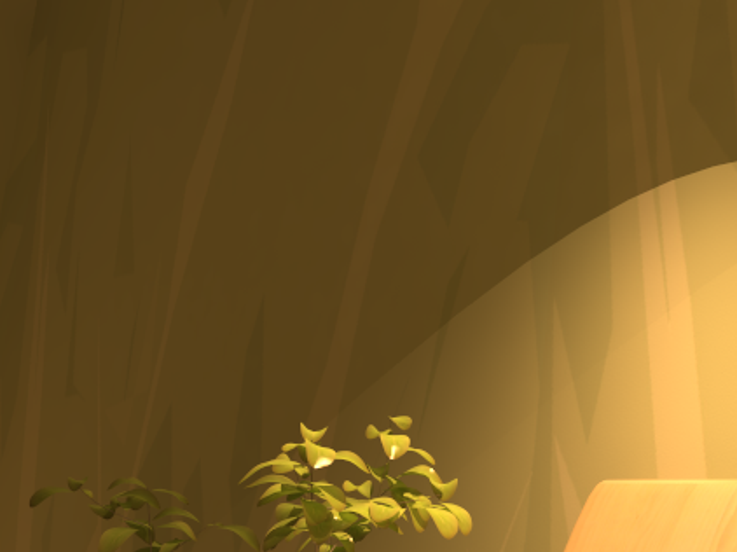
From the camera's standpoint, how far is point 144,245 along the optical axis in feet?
12.7

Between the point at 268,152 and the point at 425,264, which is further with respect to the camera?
the point at 268,152

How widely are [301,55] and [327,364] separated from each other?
29.4 inches

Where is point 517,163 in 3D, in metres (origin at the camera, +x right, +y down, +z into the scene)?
(0.26, -0.20, 2.67)

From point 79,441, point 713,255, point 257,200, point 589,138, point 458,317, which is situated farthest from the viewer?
point 79,441

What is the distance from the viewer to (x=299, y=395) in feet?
10.2

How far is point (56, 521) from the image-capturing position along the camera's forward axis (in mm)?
3964

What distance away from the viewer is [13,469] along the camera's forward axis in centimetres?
427

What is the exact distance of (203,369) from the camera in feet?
11.4

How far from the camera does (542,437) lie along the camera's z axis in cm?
247

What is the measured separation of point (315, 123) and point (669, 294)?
1.20 m

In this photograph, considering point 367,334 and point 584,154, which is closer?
point 584,154

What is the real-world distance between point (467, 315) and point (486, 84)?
1.40ft

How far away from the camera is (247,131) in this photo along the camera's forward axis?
11.6ft

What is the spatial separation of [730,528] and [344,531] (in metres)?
0.52

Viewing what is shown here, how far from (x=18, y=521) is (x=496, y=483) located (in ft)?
6.57

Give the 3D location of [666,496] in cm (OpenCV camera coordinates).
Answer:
(41, 30, 211)

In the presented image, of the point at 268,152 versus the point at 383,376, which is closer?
the point at 383,376

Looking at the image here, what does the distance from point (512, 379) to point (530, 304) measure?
13 centimetres

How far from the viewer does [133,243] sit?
393cm

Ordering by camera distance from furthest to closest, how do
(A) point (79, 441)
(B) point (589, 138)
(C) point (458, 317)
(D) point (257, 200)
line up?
(A) point (79, 441)
(D) point (257, 200)
(C) point (458, 317)
(B) point (589, 138)

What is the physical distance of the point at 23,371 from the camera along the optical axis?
436 cm

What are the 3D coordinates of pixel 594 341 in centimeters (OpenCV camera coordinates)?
(35, 10, 241)
